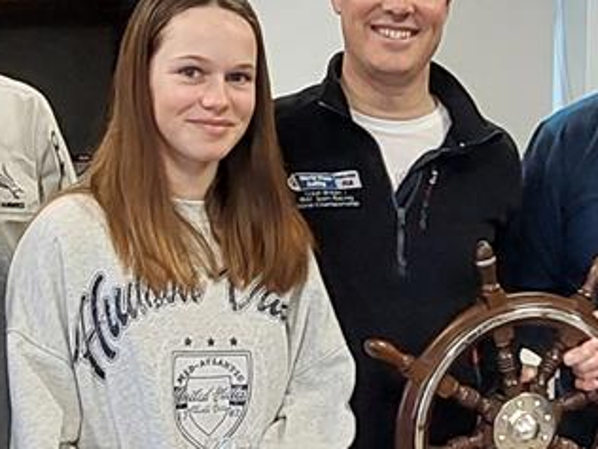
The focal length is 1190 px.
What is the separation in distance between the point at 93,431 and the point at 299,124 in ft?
1.80

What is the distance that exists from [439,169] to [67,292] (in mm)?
577

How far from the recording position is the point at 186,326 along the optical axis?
4.61ft

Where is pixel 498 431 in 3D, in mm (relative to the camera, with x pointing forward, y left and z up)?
(1625, -277, -287)

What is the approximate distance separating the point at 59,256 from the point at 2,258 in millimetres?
122

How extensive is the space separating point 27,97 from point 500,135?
744 millimetres

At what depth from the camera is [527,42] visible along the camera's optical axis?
5046 mm

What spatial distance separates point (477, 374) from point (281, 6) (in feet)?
8.40

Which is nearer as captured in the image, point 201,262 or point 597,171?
point 201,262

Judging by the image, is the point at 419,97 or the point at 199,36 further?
the point at 419,97

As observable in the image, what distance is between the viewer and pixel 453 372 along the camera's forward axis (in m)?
1.65

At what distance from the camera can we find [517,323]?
63.6 inches

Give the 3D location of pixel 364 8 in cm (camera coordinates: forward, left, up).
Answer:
(169, -9, 30)

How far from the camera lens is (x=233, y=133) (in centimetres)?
148

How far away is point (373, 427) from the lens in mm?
1641

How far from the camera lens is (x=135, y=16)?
59.9 inches

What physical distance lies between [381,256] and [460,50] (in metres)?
3.34

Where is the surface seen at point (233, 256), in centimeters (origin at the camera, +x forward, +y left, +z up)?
(146, 8, -4)

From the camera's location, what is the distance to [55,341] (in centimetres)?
137

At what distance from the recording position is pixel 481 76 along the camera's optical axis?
4925 millimetres

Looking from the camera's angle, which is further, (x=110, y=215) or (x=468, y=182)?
(x=468, y=182)
